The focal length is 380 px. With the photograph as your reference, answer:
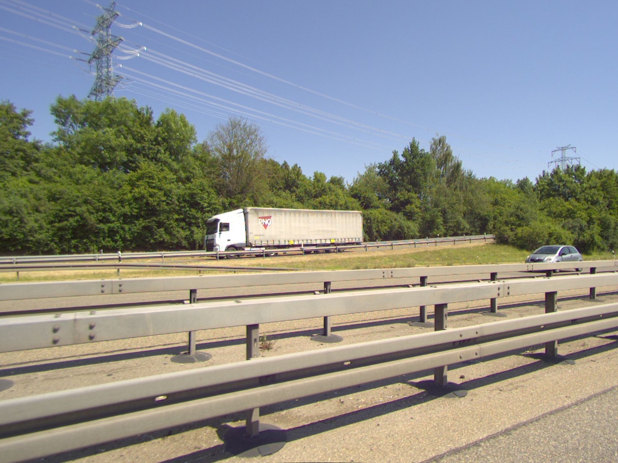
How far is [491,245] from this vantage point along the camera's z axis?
44622mm

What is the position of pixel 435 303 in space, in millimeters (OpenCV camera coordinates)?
(1242, 673, 3680)

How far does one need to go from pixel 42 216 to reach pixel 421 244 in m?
37.1

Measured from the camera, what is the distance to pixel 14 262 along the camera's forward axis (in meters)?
13.3

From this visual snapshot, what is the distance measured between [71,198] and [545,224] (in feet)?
168

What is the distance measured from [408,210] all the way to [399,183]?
5.38 meters

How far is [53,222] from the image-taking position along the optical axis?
31.0 metres

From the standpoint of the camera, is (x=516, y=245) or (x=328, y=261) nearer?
(x=328, y=261)

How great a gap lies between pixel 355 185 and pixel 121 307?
52.9m

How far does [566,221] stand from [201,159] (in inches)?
1848

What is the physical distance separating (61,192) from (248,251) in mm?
16459

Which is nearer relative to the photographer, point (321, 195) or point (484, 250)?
point (484, 250)

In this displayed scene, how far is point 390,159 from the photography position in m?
64.2

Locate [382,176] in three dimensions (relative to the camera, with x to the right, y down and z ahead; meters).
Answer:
(12.81, -9.13, 65.89)

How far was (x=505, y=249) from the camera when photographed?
43142 millimetres

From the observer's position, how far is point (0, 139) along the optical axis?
3351cm

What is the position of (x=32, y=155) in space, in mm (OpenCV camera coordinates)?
(-25911, -6852, 36758)

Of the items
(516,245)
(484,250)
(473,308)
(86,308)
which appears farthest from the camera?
(516,245)

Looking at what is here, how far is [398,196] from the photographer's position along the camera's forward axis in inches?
2323

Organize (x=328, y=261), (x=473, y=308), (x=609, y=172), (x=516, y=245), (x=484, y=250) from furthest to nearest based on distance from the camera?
(x=609, y=172) → (x=516, y=245) → (x=484, y=250) → (x=328, y=261) → (x=473, y=308)

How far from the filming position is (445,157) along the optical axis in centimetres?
6962

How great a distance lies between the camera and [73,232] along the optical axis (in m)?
32.8
